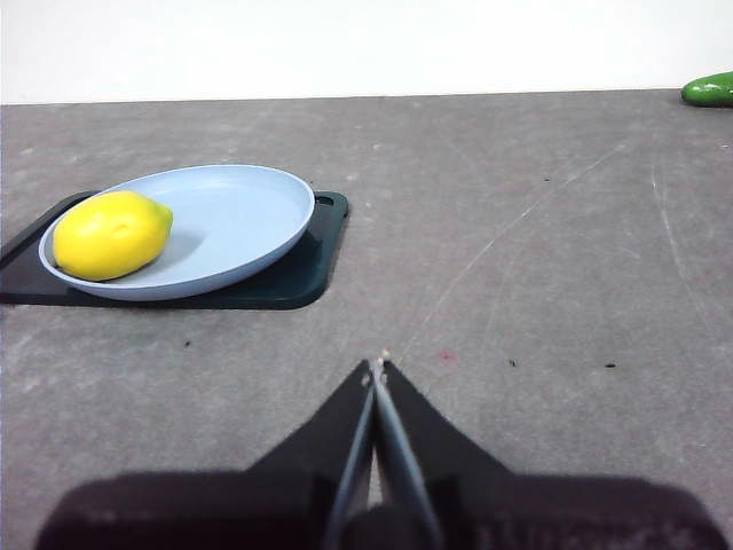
**Question:** Looking at this photo, what's the depth of the yellow lemon at pixel <112, 233>? Answer in a sentence.
**Answer:** The distance between the lens and the yellow lemon at pixel <112, 233> is 0.342 m.

**Question:** How far is the light-blue plate at pixel <246, 219> from me, looking through this camera? Answer in a sentence.
**Answer:** Along the camera's viewing axis, the light-blue plate at pixel <246, 219> is 0.430 m out.

**Question:** How far away does the surface at <361, 164> sit from the point where this was shot? Answer in a sentence.
**Answer:** The surface at <361, 164> has a depth from the camera of 0.546 m.

